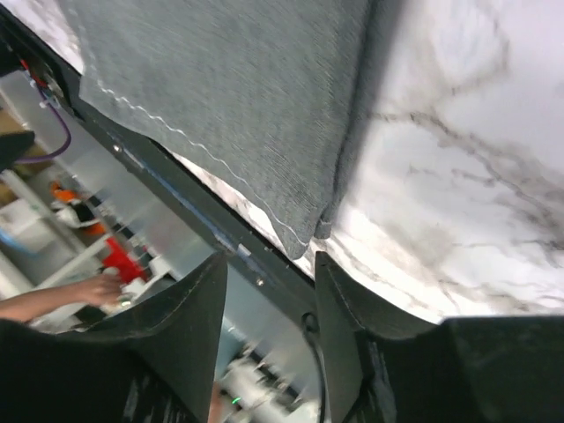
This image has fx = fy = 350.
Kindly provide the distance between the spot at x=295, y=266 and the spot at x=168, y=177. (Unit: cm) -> 18.0 centimeters
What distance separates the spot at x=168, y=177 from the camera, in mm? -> 385 millimeters
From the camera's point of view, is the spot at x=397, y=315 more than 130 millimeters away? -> no
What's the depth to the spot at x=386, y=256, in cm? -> 20.6 centimeters
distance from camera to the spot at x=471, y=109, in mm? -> 115 millimeters
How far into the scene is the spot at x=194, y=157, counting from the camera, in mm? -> 259 millimeters
